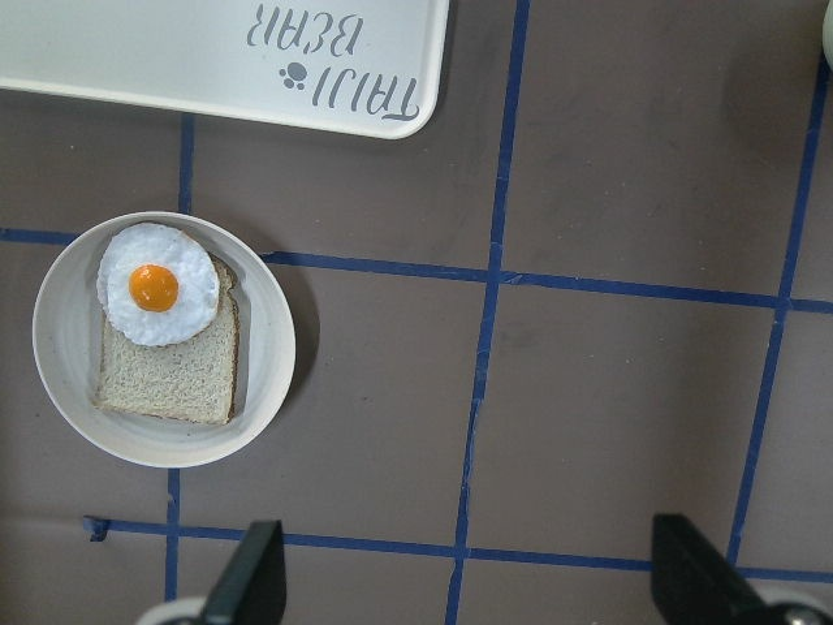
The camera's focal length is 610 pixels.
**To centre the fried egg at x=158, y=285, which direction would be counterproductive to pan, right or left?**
right

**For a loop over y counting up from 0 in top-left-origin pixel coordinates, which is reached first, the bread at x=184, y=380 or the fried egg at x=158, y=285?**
the fried egg

